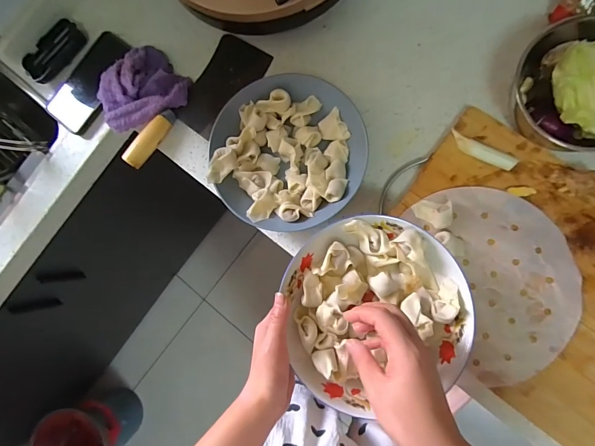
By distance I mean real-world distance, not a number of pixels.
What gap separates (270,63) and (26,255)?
514 mm

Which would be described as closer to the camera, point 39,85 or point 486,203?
point 486,203

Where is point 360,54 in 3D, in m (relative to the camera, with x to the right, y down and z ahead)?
(0.095, -0.256, 0.519)

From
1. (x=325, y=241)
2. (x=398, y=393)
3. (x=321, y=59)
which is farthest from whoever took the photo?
(x=321, y=59)

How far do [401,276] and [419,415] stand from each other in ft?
0.510

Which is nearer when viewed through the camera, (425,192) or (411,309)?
(411,309)

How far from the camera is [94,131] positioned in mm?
564

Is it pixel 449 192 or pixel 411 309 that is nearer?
pixel 411 309

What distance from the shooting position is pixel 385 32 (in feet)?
1.688

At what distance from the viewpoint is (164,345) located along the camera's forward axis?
126.8cm

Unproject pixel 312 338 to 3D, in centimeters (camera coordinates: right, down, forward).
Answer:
(1.6, 12.6, 37.3)

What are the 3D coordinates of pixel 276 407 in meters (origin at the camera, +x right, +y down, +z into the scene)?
(-0.021, 0.190, 0.353)

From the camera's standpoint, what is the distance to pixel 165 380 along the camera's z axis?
1270 mm

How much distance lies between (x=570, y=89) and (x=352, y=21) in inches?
11.89

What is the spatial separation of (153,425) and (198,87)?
47.75 inches

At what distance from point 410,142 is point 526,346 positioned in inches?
12.13

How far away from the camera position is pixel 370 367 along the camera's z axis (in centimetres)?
30.8

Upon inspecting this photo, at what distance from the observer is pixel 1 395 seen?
2.507 feet

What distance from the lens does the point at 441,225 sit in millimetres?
455

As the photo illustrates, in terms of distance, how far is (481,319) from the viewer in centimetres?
45.1

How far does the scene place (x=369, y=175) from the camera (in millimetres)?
495

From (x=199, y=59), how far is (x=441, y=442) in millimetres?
576

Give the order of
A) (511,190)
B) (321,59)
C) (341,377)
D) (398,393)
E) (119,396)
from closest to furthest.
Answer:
1. (398,393)
2. (341,377)
3. (511,190)
4. (321,59)
5. (119,396)
